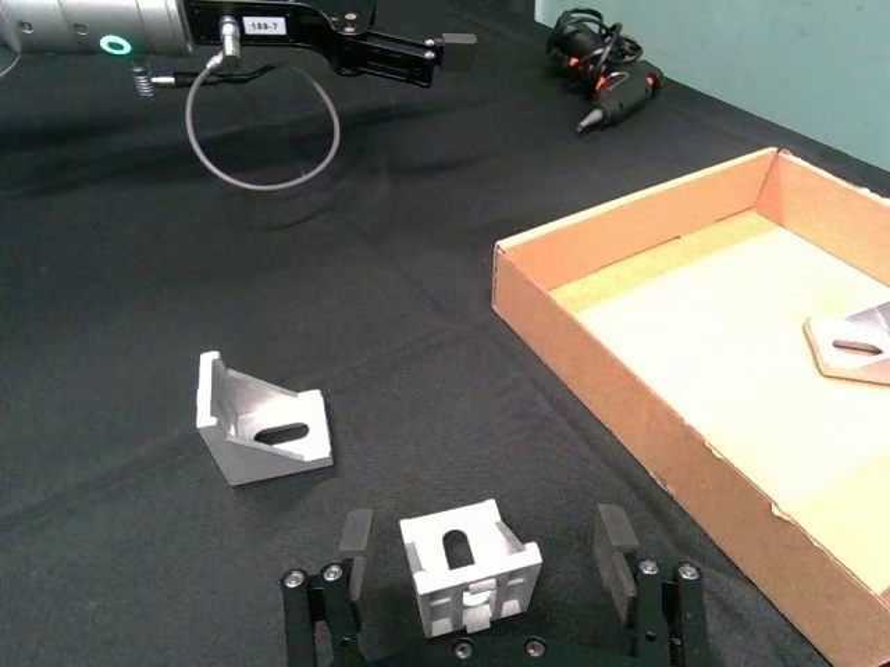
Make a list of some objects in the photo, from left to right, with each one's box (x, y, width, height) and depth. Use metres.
silver metal corner bracket: [196, 352, 138, 133], 0.220 m
silver metal corner bracket: [400, 500, 142, 138], 0.149 m
brown cardboard box: [494, 149, 396, 518], 0.279 m
black electric screwdriver: [576, 60, 87, 73], 0.433 m
silver metal corner bracket: [804, 302, 86, 83], 0.256 m

